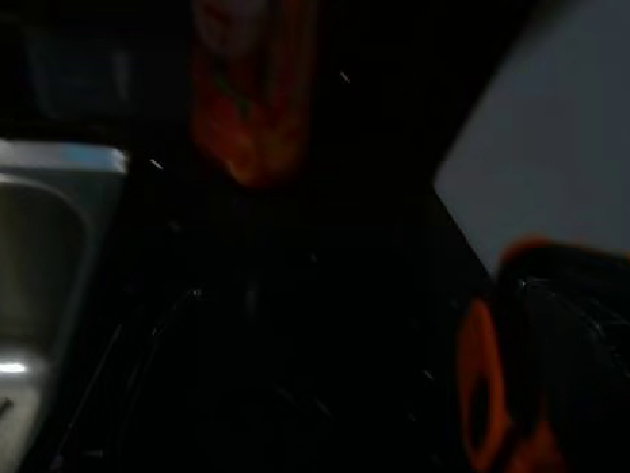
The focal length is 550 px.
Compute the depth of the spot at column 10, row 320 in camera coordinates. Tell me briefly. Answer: 18.3 in from the camera.
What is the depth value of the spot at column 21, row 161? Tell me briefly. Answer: About 16.4 in from the camera.
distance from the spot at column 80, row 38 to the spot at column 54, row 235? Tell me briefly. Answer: About 6.0 in apart.
